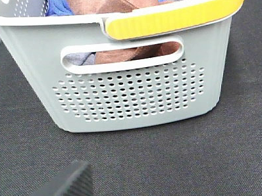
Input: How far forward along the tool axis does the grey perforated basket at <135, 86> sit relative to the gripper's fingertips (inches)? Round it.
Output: about 10 inches
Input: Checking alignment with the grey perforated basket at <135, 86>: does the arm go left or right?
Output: left
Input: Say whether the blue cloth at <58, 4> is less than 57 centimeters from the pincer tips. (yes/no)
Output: yes
